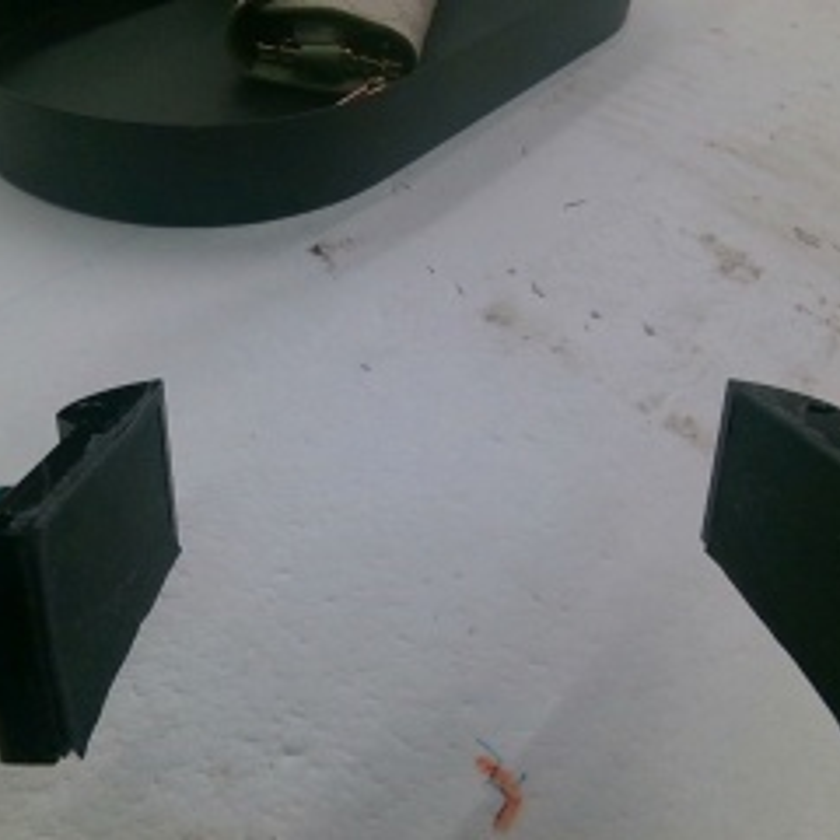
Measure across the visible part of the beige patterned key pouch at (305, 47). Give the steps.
Real span ≈ 6.3 cm
Edge pixels: (232, 47), (421, 47)
Apparent span = 421 - 232 = 189 px
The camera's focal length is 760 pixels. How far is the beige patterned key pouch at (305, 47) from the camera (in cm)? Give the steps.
Depth = focal length * real span / apparent span = 760 * 6.3 / 189 = 25.3 cm
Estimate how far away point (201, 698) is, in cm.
12.6
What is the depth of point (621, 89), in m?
0.290
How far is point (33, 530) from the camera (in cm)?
6.8
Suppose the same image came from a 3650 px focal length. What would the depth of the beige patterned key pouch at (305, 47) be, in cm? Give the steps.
Depth = focal length * real span / apparent span = 3650 * 6.3 / 189 = 121.7 cm
